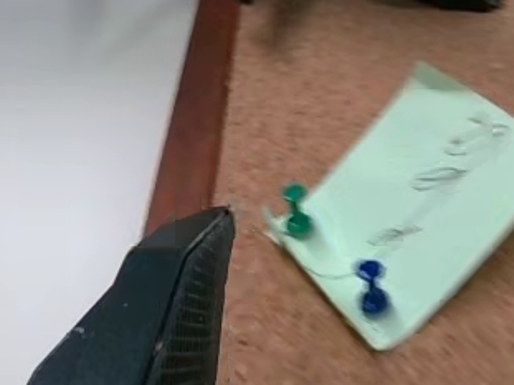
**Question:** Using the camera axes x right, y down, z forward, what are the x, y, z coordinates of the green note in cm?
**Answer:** (3.1, 0.3, 17.6)

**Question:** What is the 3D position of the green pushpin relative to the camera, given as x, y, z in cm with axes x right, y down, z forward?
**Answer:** (-0.7, 1.5, 17.3)

